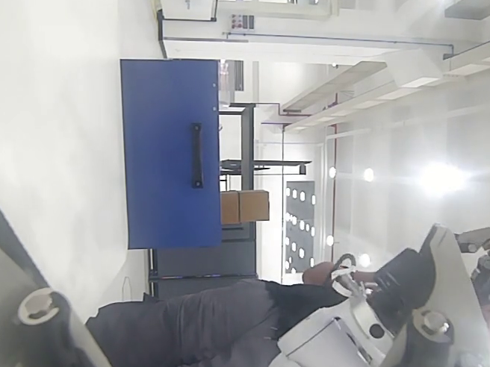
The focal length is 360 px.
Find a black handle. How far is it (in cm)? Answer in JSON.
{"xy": [194, 127], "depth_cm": 74.5}
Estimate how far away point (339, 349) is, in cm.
38.3
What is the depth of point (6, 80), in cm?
25.2
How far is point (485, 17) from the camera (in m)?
5.128
